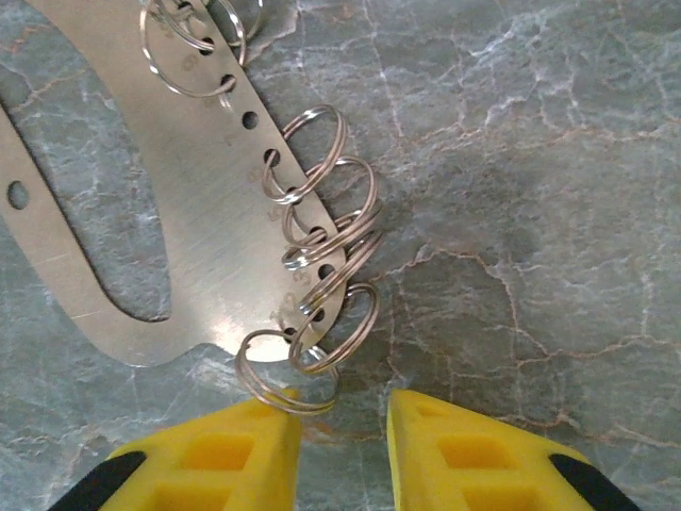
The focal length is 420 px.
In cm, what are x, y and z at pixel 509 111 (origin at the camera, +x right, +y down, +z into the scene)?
(3.2, -2.8, 8.1)

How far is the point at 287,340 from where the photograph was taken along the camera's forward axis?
0.098m

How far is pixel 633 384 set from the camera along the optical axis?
0.080m

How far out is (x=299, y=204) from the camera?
9.4 centimetres

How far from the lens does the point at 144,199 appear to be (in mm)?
105

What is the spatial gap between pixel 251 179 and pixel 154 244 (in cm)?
3.2

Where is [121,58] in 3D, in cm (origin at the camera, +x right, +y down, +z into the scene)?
(-5.6, -4.8, 10.3)

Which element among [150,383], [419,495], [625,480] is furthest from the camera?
[150,383]

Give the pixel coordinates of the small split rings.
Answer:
[320, 229]

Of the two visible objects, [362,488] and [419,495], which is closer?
[419,495]

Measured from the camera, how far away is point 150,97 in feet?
0.333

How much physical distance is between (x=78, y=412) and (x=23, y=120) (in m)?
0.083

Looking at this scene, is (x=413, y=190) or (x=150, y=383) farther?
(x=150, y=383)

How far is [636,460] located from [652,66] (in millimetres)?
75

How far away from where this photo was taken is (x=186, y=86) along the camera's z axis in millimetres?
99

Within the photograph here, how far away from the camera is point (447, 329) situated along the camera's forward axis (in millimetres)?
88

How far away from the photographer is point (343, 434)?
97mm

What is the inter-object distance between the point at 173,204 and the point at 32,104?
52 mm
